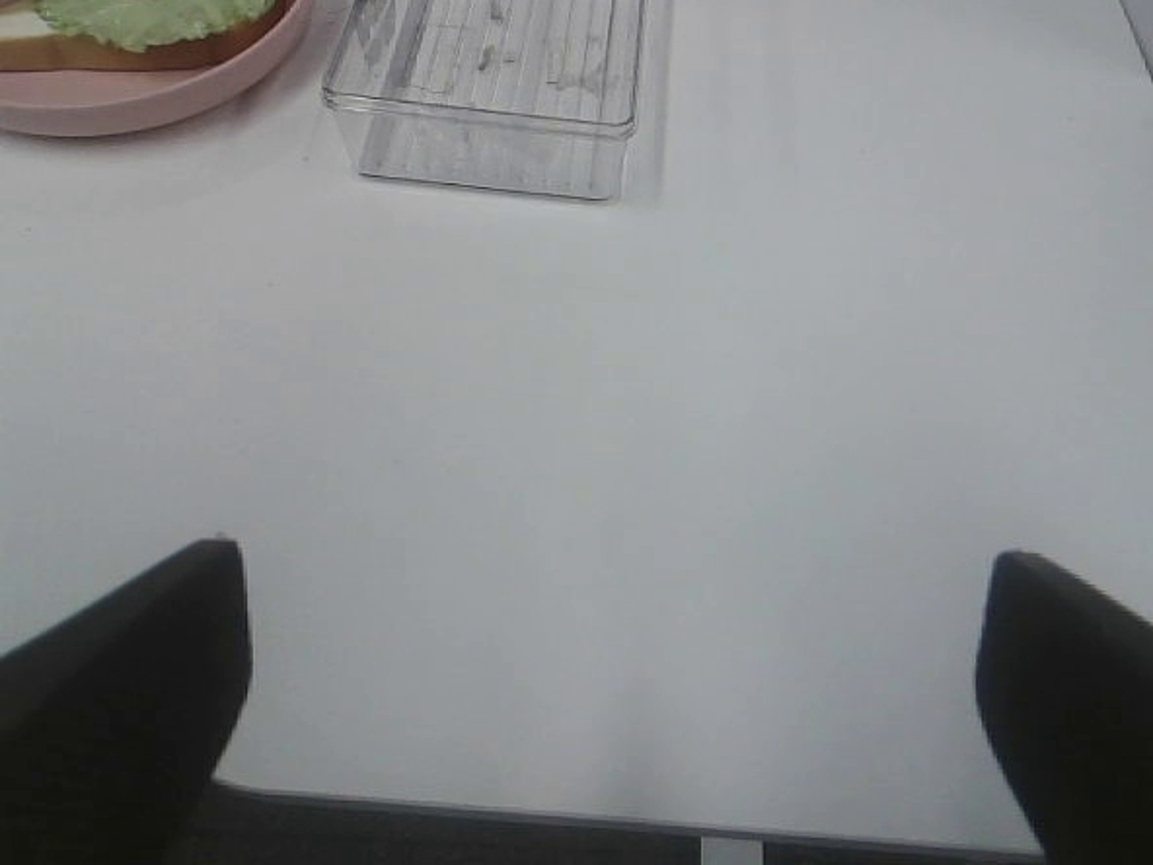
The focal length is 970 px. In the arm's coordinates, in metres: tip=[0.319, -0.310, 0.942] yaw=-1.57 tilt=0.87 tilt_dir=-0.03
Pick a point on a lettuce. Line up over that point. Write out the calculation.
Lettuce: at (141, 22)
Where the gripper would land: (585, 789)
Offset right in the picture ≈ -0.206 m
Offset up in the picture ≈ 0.324 m
Picture right, in the arm's axes = (cos(yaw), sin(yaw)) = (cos(-1.57), sin(-1.57)) = (0.001, -1.000)
Picture up, in the arm's axes = (-sin(yaw), cos(yaw)) = (1.000, 0.001)
Move = offset right × picture right + offset up × picture up = -0.206 × (0.001, -1.000) + 0.324 × (1.000, 0.001) = (0.324, 0.206) m
Goal = tip + move = (0.319, -0.310) + (0.324, 0.206) = (0.643, -0.104) m
Distance to move = √(0.324² + 0.206²) = 0.384 m
Already lined up (within 0.02 m)? 0.384 ≥ 0.02, so no
